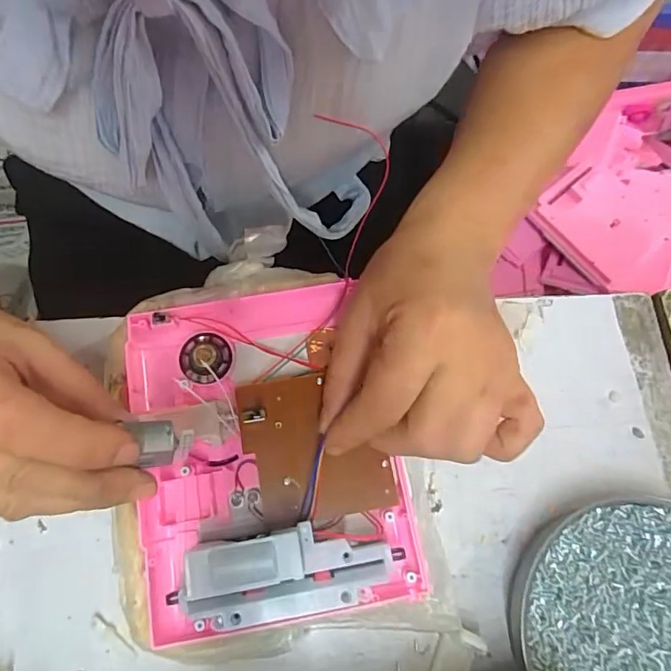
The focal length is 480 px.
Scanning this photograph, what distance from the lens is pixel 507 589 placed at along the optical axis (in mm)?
277

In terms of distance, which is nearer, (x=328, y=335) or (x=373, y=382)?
(x=373, y=382)

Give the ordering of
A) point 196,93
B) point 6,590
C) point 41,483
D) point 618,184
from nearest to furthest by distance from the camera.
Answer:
point 41,483, point 196,93, point 6,590, point 618,184

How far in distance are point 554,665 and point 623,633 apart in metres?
0.042

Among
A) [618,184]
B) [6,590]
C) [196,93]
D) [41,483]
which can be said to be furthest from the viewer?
[618,184]

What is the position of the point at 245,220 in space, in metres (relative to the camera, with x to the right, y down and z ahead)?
(-0.069, -0.086, 0.357)

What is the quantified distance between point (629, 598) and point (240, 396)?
0.232 meters

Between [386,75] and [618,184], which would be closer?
[386,75]

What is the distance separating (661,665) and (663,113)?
993 millimetres

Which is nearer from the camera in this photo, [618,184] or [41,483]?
[41,483]

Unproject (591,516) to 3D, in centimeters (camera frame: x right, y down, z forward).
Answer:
(13.9, 9.9, 27.7)

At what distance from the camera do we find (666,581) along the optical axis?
10.55 inches

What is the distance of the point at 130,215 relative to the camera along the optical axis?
0.338 meters

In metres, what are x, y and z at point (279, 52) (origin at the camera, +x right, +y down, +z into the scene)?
(-0.026, -0.126, 0.212)

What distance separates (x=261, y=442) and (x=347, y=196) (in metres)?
0.208

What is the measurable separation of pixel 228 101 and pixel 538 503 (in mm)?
274

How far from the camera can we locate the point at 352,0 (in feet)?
0.644

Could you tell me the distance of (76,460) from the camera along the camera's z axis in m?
0.167

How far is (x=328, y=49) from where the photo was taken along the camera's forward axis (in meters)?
0.218

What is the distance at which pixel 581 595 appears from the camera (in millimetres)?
267

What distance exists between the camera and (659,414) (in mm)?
318

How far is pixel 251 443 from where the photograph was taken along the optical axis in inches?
9.81

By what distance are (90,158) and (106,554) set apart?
0.706ft
